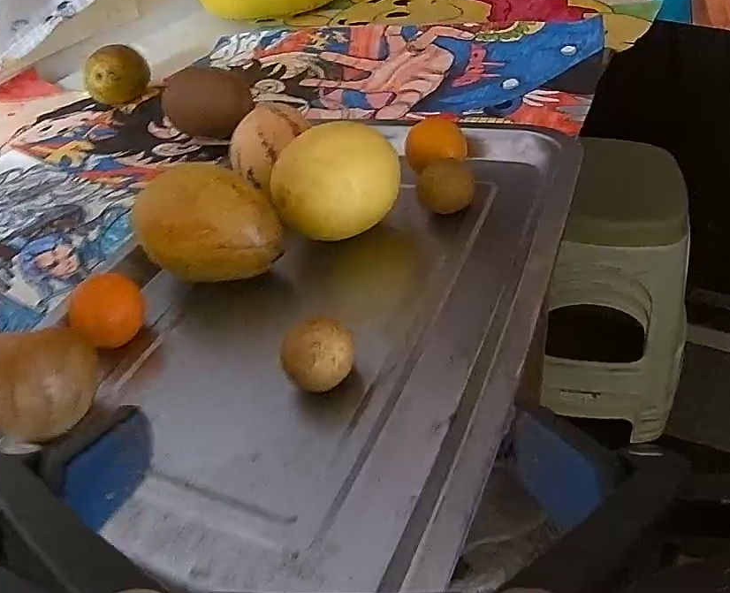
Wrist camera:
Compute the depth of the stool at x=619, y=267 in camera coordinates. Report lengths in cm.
77

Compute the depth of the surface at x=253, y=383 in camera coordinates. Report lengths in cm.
24

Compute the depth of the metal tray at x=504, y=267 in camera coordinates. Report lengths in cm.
28

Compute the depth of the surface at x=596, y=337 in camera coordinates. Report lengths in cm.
86

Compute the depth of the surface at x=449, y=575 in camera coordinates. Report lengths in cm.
16

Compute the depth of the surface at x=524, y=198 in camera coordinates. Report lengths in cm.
31

